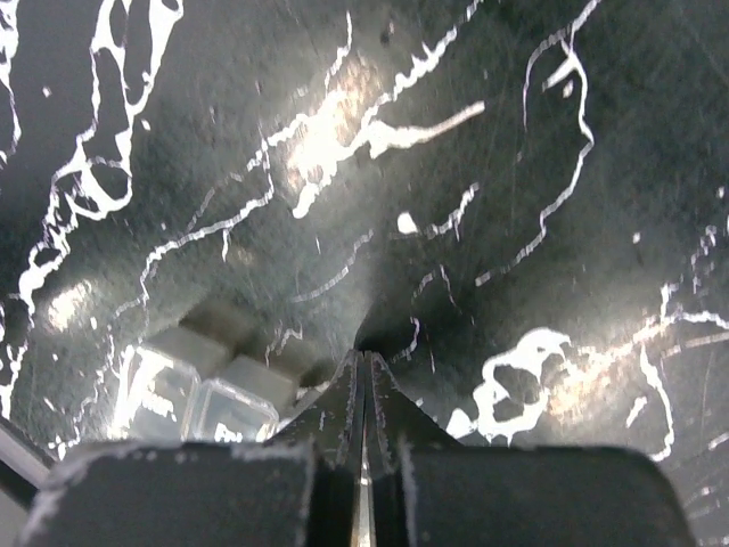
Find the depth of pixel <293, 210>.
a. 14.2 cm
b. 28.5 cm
a
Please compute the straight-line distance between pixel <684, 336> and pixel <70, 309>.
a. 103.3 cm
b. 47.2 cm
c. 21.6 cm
c
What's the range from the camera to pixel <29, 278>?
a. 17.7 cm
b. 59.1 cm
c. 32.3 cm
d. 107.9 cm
a
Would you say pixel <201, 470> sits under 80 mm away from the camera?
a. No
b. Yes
b
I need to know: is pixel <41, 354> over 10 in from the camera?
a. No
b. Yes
a
